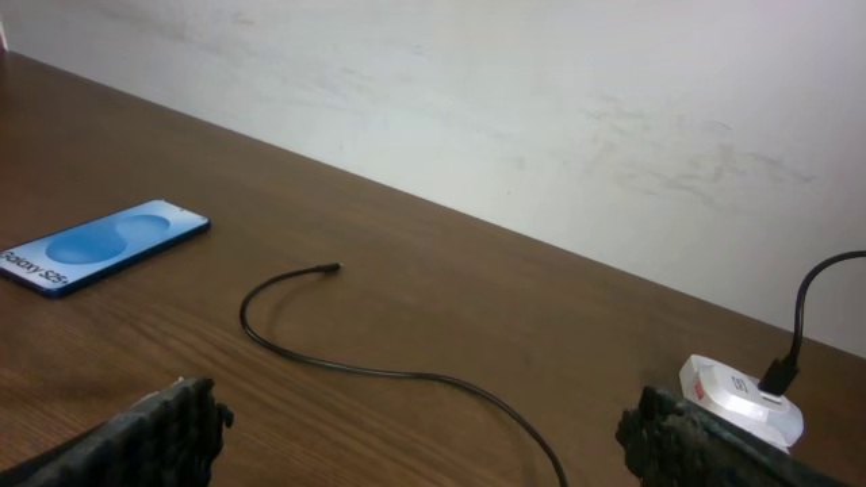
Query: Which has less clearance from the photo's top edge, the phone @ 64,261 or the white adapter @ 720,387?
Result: the phone
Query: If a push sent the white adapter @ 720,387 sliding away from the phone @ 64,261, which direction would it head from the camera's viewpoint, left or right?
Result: right
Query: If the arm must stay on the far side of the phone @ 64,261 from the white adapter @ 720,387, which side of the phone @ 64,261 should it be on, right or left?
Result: left
